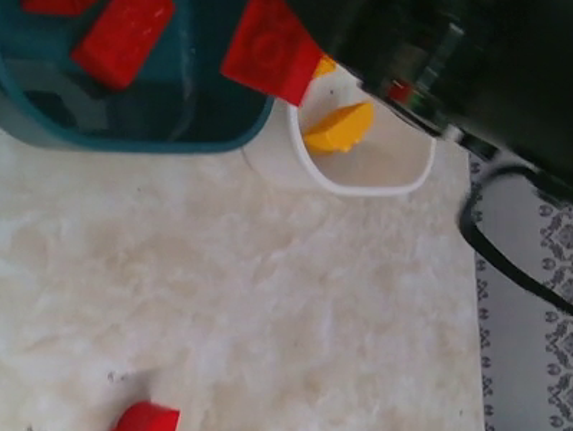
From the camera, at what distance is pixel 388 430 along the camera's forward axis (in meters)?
0.497

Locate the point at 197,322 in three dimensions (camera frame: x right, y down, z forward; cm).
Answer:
(-5.8, 6.9, 35.9)

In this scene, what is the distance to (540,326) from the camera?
66.4 cm

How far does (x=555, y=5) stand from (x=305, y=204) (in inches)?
11.42

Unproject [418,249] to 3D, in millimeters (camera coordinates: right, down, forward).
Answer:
(125, 33, 552)

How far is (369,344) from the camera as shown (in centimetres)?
48.7

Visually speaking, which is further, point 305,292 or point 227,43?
point 305,292

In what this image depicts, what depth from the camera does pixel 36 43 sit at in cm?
29.7

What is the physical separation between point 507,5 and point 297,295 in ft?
0.958

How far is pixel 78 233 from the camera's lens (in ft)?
1.006

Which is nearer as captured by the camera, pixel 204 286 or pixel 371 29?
pixel 371 29

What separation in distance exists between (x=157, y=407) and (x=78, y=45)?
0.205 m

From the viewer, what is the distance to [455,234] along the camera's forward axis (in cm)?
60.4

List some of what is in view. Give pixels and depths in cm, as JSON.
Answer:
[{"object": "marbled tabletop", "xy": [285, 313], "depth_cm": 41.7}]

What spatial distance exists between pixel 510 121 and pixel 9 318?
244 millimetres

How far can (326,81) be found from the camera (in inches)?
18.45

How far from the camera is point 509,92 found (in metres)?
0.169

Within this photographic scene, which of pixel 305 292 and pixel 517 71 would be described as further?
pixel 305 292
